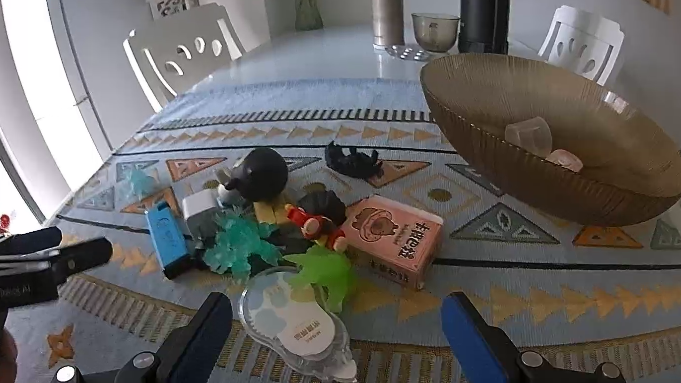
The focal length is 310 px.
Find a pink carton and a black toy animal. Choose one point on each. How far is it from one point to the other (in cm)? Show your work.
Pink carton: pixel (393, 242), depth: about 17.0 cm
Black toy animal: pixel (354, 160), depth: about 24.0 cm
Difference in the image plane: about 6.1 cm
Depth difference = 24.0 - 17.0 = 7.0 cm
Total distance = sqrt(difference in the image plane^2 + depth difference^2) = sqrt(6.1^2 + 7.0^2) = 9.3 cm
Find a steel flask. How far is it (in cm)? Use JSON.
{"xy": [386, 4], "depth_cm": 51.0}
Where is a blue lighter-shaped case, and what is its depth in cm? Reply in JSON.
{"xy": [168, 239], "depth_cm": 20.0}
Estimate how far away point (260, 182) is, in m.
0.19
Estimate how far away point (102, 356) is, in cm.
14.2
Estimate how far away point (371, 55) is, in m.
0.53
